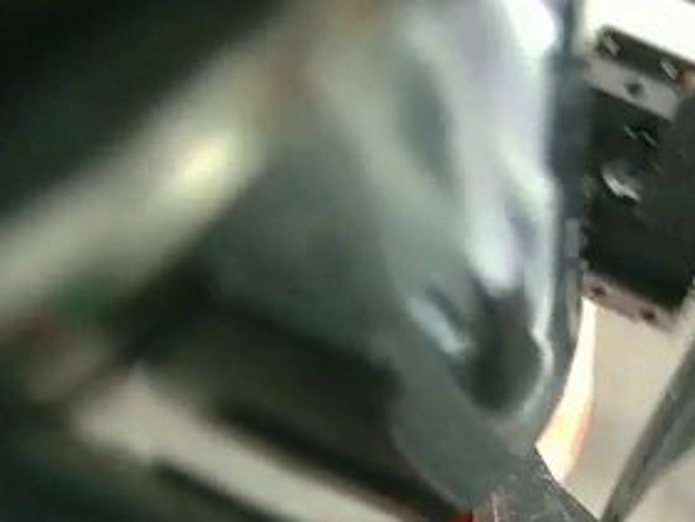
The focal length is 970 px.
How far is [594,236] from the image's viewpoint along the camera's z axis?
1.099ft

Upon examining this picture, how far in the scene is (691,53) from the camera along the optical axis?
0.286 meters

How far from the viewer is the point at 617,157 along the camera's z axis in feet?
1.012

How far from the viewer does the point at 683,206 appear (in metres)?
0.305
